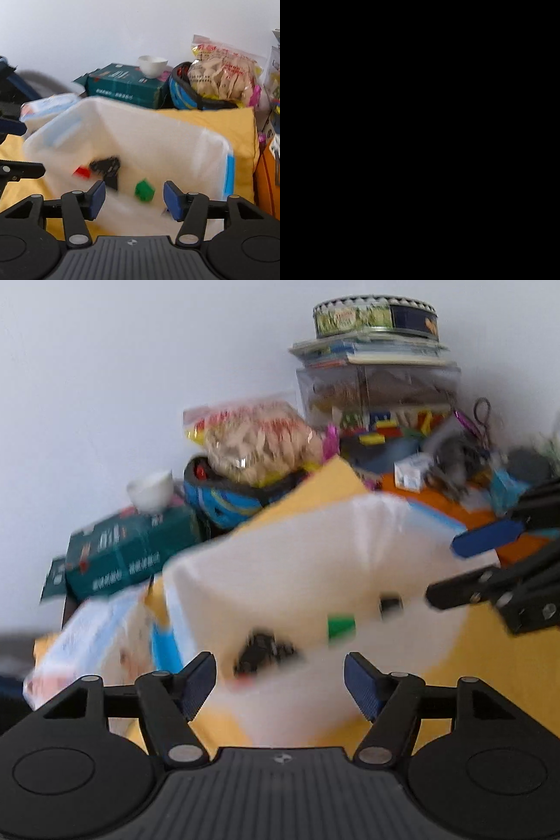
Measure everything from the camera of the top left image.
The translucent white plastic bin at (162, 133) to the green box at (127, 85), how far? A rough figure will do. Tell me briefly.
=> Roughly 30 centimeters in a straight line.
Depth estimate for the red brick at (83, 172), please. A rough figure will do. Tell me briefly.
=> Roughly 34 centimeters from the viewpoint.
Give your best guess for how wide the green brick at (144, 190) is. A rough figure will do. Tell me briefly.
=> Around 4 centimeters across.
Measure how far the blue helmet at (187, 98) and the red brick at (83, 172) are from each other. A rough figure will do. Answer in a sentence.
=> My estimate is 34 centimeters.
